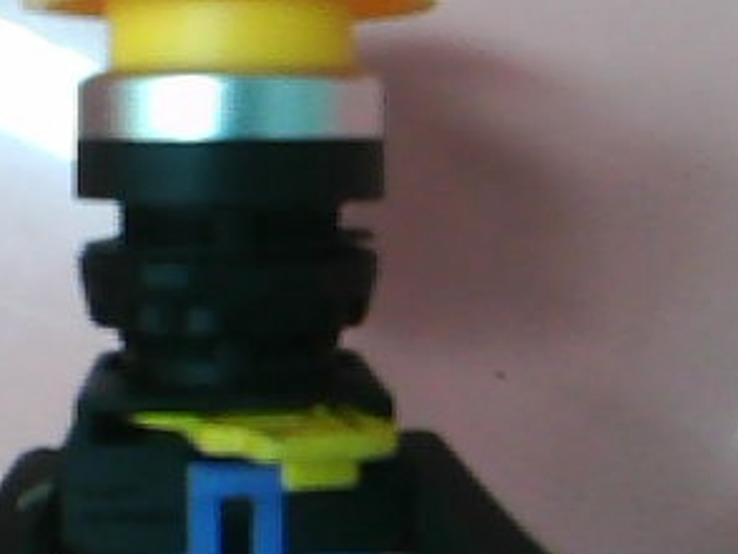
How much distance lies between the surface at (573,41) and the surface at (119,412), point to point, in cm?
That's roughly 9.3 cm.
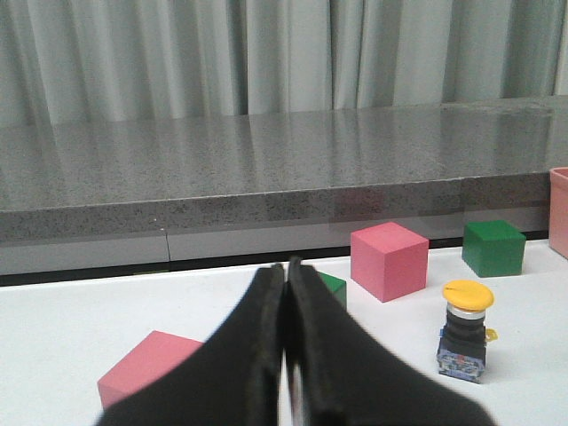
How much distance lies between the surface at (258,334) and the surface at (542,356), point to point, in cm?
That's roughly 39.6 cm.
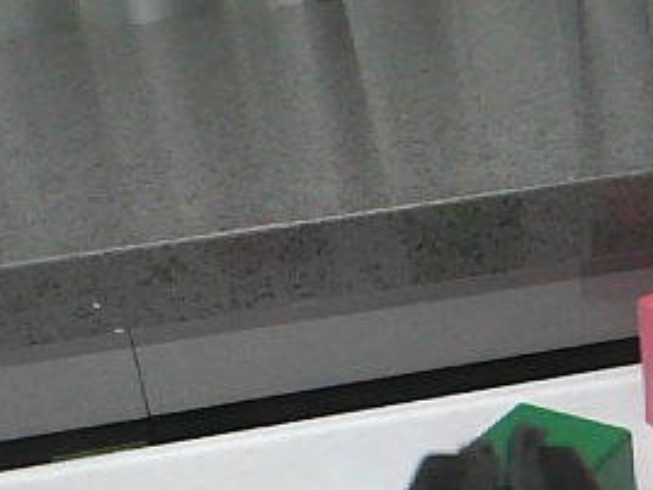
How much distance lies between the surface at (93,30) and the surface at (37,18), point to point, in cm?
That's roughly 5.8 cm.
